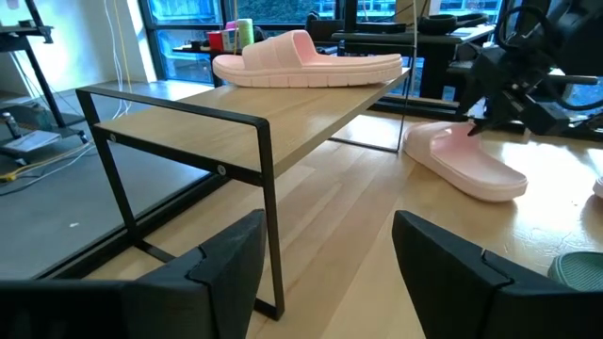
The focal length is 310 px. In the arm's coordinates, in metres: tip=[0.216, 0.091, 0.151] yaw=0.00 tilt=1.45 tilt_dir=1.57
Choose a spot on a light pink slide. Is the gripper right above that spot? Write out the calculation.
Light pink slide: at (467, 162)
Where the gripper would land: below the picture
Offset right in the picture ≈ 0.235 m
Offset up in the picture ≈ 0.328 m
Picture right, in the arm's axes = (cos(yaw), sin(yaw)) = (cos(0.00), sin(0.00)) = (1.000, 0.000)
Picture up, in the arm's axes = (-sin(yaw), cos(yaw)) = (0.000, 1.000)
Move = offset right * picture right + offset up * picture up = 0.235 * (1.000, 0.000) + 0.328 * (0.000, 1.000) = (0.235, 0.328) m
New position = tip + move = (0.216, 0.091) + (0.235, 0.328) = (0.451, 0.419) m
Distance to move = sqrt(0.235^2 + 0.328^2) = 0.403 m
Lined up (within 0.02 m)? 0.403 >= 0.02, so no
